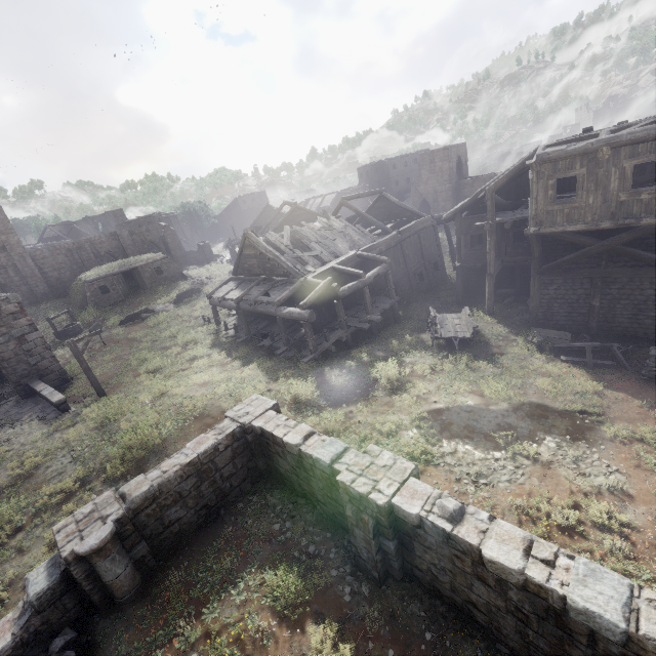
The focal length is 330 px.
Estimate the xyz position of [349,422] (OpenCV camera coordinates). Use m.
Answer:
(0.81, 3.67, 12.70)

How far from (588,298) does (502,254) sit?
17.8 feet

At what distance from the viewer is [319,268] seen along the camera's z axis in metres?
20.5

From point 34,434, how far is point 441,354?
18.0m

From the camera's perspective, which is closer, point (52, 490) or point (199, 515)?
point (199, 515)

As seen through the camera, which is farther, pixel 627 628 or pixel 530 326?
pixel 530 326

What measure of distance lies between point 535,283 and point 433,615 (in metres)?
16.0

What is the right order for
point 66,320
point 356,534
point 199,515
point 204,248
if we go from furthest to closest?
point 204,248
point 66,320
point 199,515
point 356,534

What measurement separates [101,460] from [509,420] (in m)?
14.9

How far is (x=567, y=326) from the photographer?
17.2 m

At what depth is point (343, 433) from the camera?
12.2 metres

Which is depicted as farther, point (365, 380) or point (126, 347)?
point (126, 347)

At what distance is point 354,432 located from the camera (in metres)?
12.3

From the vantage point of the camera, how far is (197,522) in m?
9.34

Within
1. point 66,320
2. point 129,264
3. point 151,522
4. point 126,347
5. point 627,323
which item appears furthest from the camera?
point 129,264

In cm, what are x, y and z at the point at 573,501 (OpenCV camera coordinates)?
(640, 453, 855)

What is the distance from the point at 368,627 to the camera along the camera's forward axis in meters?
6.64

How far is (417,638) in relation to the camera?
21.0 feet

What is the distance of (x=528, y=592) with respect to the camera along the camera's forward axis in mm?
5109

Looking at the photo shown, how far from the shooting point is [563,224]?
545 inches

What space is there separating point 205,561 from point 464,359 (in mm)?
12839

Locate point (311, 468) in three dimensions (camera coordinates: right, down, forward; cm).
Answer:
(-44, 366, 852)

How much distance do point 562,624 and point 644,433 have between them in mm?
8407
